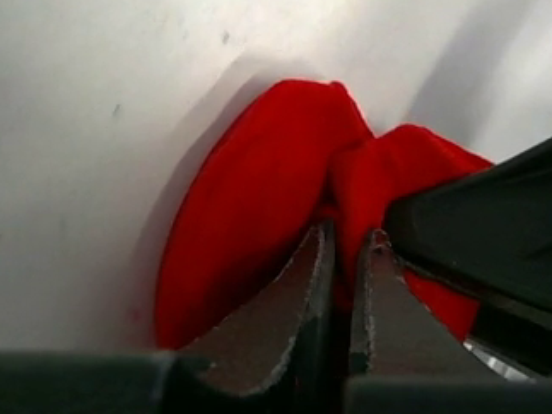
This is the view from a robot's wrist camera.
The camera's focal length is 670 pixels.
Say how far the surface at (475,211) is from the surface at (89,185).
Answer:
81 millimetres
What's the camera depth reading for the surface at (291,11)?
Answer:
The camera is 151 millimetres from the surface at (291,11).
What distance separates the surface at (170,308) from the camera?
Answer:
It's 130 millimetres away.
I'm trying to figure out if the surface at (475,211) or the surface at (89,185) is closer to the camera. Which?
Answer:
The surface at (89,185), it seems.
